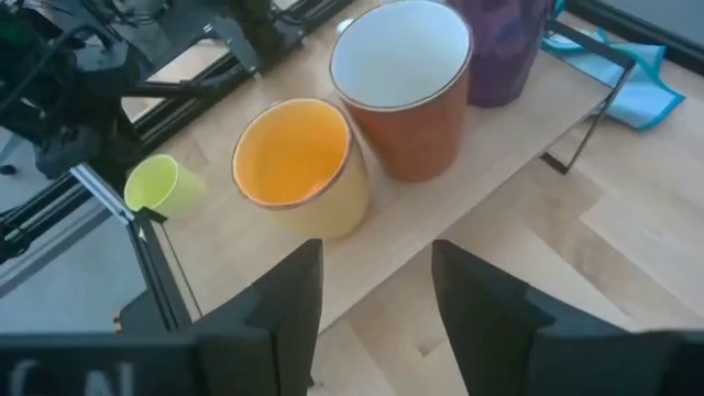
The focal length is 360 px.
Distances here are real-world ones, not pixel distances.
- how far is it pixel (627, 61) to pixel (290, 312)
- Best guess: 33.1 centimeters.
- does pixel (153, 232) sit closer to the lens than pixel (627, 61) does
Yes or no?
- no
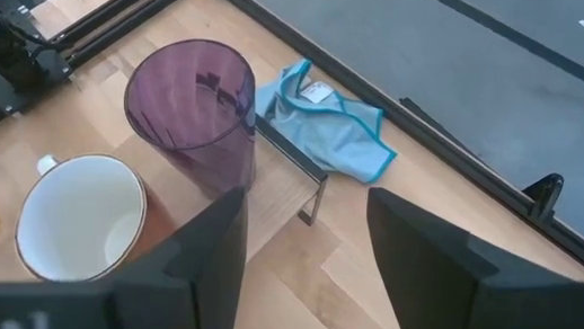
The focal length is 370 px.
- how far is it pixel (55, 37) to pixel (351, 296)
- Best guess: 65.4 centimeters.
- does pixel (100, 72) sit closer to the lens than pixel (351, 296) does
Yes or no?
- no
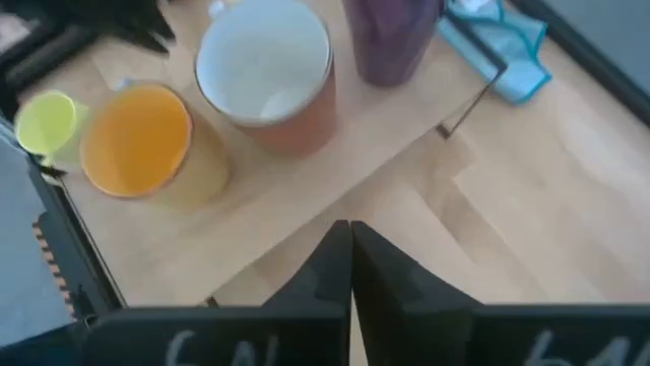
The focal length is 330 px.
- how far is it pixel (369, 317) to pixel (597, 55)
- Best guess: 55.0 centimeters.
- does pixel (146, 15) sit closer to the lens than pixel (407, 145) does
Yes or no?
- yes
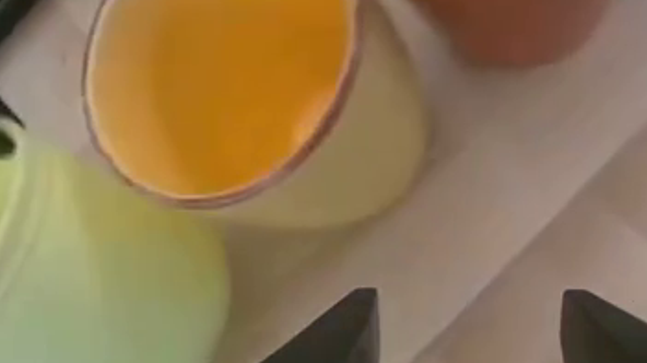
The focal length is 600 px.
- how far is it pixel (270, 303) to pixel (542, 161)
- Best guess: 13.0 centimeters.
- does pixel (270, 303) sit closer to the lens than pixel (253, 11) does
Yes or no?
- no
